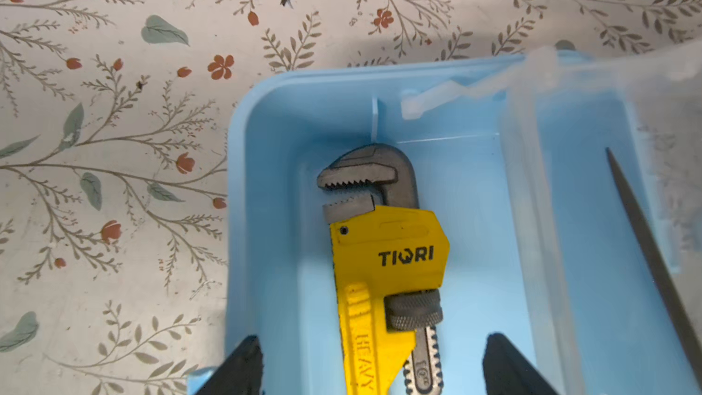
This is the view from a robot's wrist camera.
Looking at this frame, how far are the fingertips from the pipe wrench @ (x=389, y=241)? 7.0 cm
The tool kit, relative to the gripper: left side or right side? Right
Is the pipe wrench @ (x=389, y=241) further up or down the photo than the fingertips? Up
